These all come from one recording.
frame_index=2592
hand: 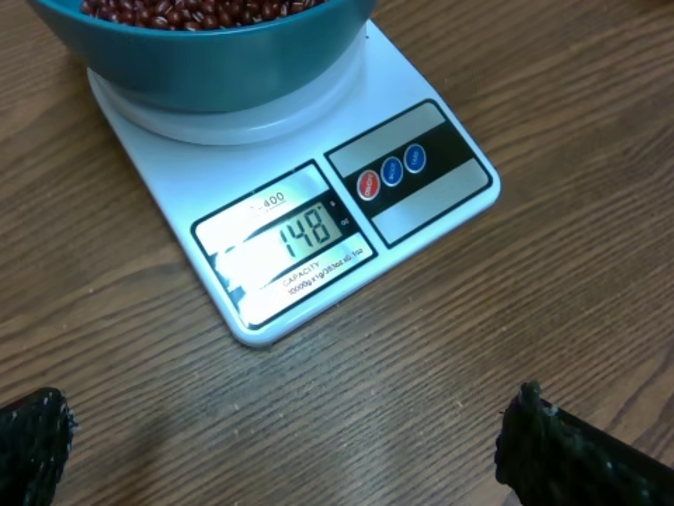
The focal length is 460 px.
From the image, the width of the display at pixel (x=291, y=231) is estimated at 2.1 cm.
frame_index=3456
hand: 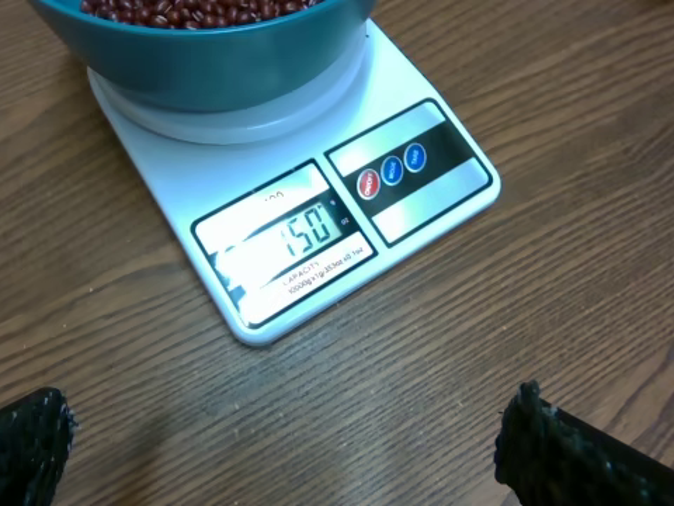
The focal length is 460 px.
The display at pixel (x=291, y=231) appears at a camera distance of 20.8 cm.
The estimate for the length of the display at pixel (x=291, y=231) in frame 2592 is 5.6 cm.
